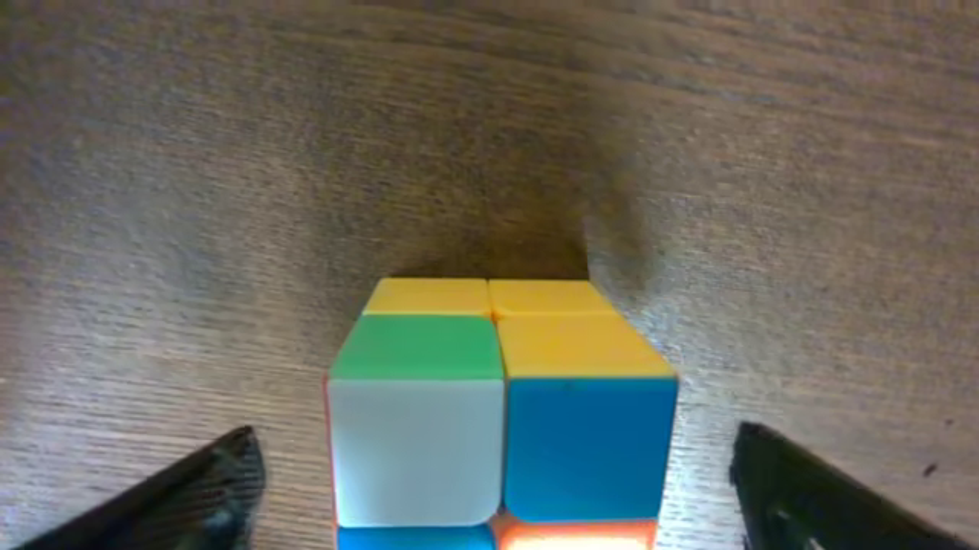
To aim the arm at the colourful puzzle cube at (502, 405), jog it 0.003 metres right and 0.025 metres up.
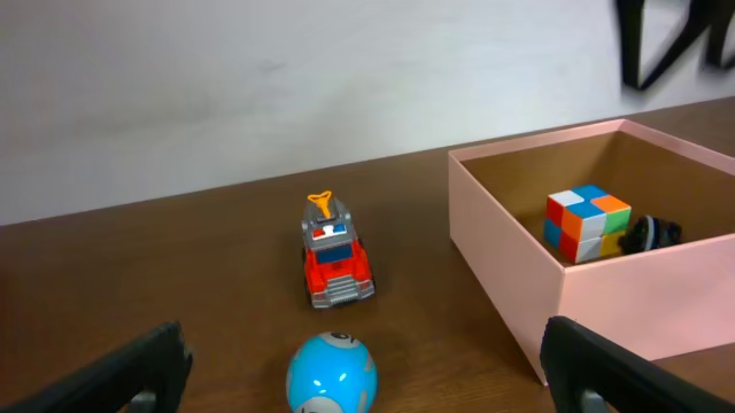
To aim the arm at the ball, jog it 0.022 metres left and 0.118 metres down.
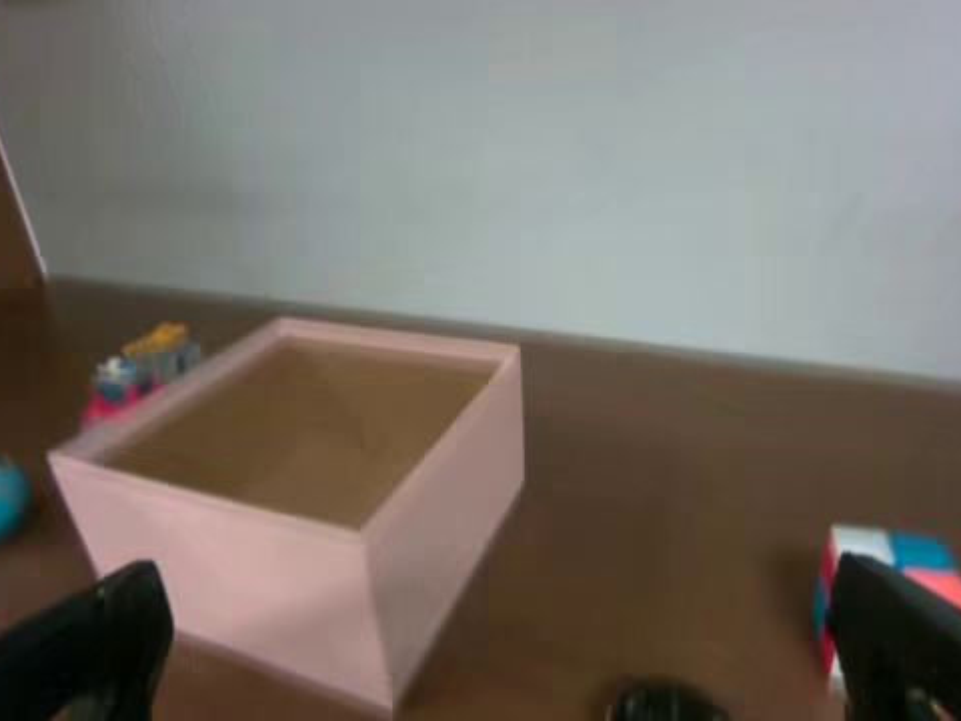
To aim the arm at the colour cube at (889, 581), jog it 0.050 metres right and 0.014 metres up.
